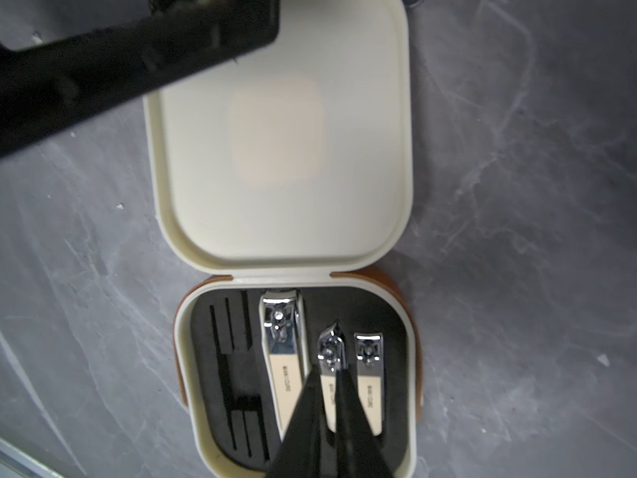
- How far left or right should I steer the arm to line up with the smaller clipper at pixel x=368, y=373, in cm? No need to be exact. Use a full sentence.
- The horizontal offset in the image from the tool tip to the smaller clipper at pixel x=368, y=373 is 2 cm to the right.
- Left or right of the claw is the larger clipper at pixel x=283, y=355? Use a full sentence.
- With respect to the fingers, the larger clipper at pixel x=283, y=355 is located on the left.
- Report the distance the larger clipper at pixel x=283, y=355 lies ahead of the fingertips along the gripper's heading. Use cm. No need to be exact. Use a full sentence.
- Moving straight along its axis, the tool tip reaches the level of the larger clipper at pixel x=283, y=355 after 2 cm.
